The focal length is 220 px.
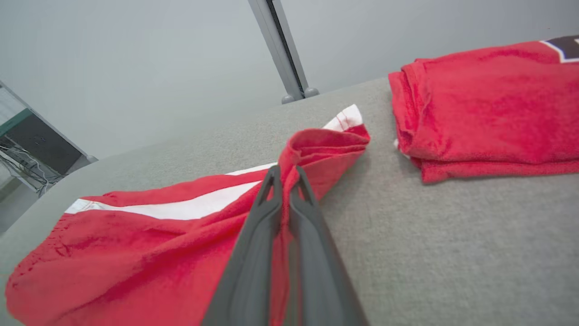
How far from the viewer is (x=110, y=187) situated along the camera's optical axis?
35.3 cm

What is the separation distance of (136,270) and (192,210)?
0.06 meters

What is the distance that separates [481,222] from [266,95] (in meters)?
0.60

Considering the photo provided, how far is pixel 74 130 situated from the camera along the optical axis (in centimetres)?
87.8

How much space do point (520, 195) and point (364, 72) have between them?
1.698 ft

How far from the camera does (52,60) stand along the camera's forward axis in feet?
2.16

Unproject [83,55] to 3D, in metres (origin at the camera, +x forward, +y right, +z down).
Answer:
(0.634, -0.612, -0.312)

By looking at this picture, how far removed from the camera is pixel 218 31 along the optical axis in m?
0.55

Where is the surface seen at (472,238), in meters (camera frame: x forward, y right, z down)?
(0.127, 0.108, 0.046)

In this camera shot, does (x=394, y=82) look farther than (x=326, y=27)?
No

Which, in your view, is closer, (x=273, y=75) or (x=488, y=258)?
(x=488, y=258)

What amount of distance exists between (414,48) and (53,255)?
0.71m

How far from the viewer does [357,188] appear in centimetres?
17.9

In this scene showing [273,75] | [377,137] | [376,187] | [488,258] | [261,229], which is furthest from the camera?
[273,75]

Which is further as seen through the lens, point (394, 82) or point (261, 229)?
point (394, 82)

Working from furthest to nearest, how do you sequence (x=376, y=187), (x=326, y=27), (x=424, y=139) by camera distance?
(x=326, y=27) → (x=376, y=187) → (x=424, y=139)

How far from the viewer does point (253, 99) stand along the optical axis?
669 mm

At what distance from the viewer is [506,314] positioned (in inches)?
3.92

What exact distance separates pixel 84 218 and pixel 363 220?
24.4cm

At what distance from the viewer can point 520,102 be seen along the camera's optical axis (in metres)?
0.15

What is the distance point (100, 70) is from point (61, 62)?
135 millimetres

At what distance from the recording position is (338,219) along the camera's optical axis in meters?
0.16

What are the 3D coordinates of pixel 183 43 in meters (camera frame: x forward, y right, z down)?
(0.577, -0.276, -0.305)
